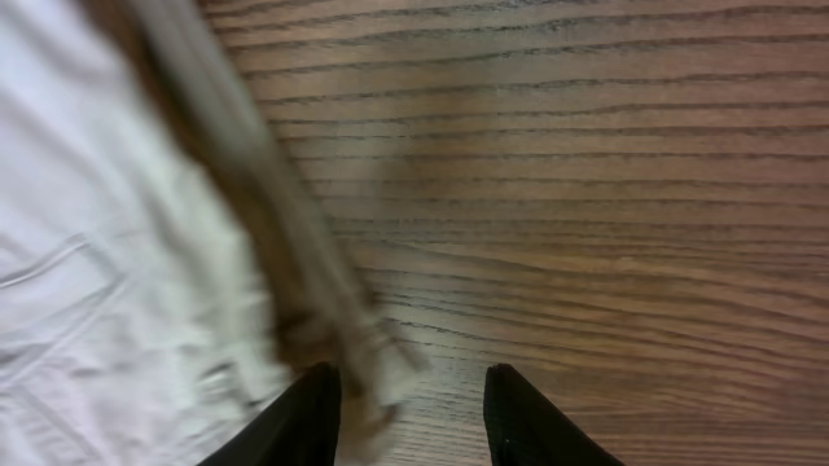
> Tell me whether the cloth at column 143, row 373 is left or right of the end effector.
Left, I think.
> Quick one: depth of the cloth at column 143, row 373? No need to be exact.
Approximately 20 centimetres.
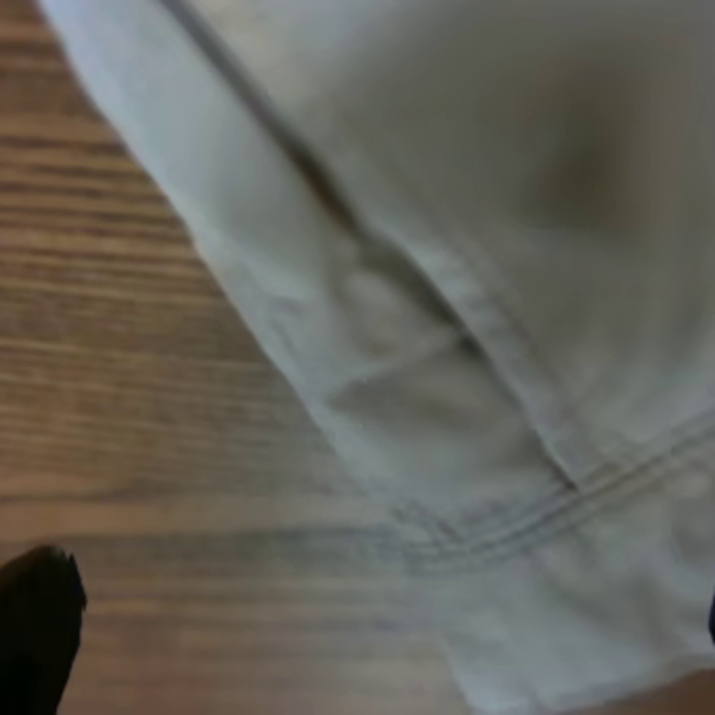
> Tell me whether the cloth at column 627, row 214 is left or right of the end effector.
Right, I think.
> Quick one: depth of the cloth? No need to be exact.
Approximately 12 centimetres.
